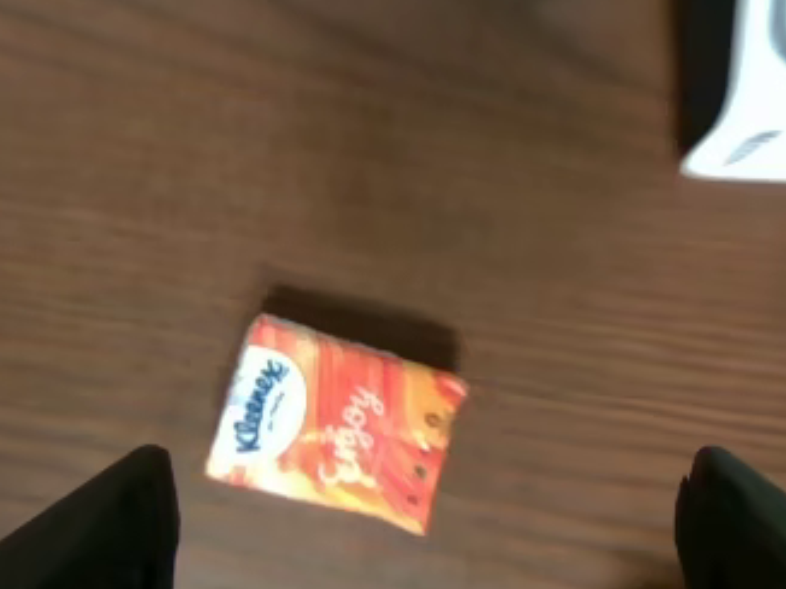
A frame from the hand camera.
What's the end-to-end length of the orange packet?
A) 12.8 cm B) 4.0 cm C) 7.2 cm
C
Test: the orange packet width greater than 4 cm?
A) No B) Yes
B
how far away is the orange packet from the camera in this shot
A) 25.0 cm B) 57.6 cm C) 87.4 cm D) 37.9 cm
A
